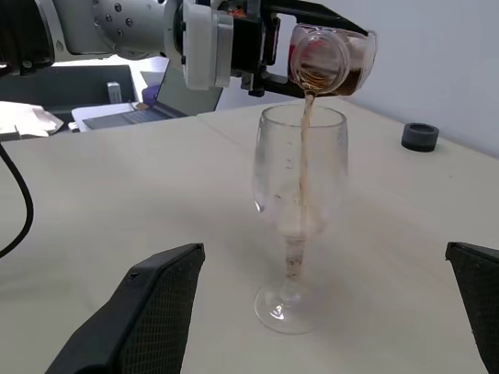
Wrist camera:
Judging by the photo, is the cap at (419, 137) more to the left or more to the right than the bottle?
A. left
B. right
B
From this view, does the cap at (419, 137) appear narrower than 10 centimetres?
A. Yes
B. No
A
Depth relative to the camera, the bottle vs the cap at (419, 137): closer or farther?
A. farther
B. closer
B
